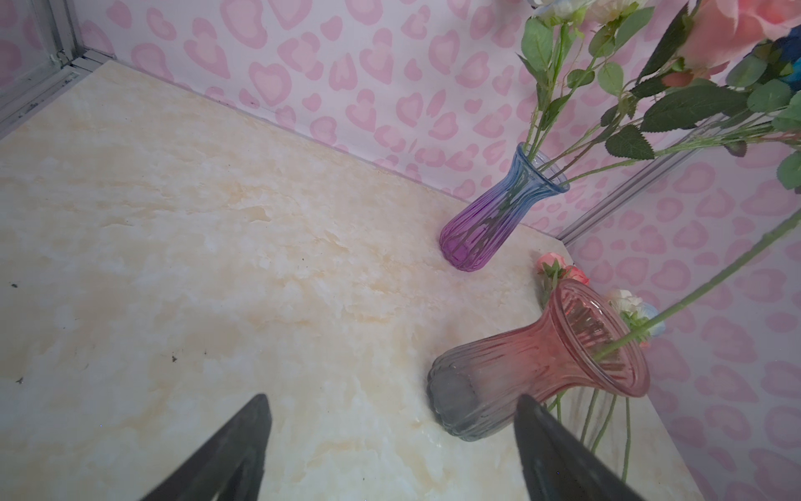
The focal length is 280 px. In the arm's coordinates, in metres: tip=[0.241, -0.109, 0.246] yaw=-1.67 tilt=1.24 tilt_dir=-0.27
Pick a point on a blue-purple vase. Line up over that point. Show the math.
Blue-purple vase: at (489, 217)
Where the gripper would land: (263, 482)
Gap right in the picture: about 0.260 m
Gap up in the picture: about 0.340 m
Picture right, in the arm's axes = (cos(yaw), sin(yaw)) = (cos(-1.67), sin(-1.67)) = (-0.099, -0.995)
Picture up, in the arm's axes = (-sin(yaw), cos(yaw)) = (0.995, -0.099)
Move = gap right * picture right + gap up * picture up = 0.260 * (-0.099, -0.995) + 0.340 * (0.995, -0.099) = (0.313, -0.292) m
New position = tip + move = (0.241, -0.109) + (0.313, -0.292) = (0.554, -0.401) m
Distance to move = sqrt(0.313^2 + (-0.292)^2) = 0.428 m
Lined up to begin with (within 0.02 m)? 0.428 >= 0.02, so no
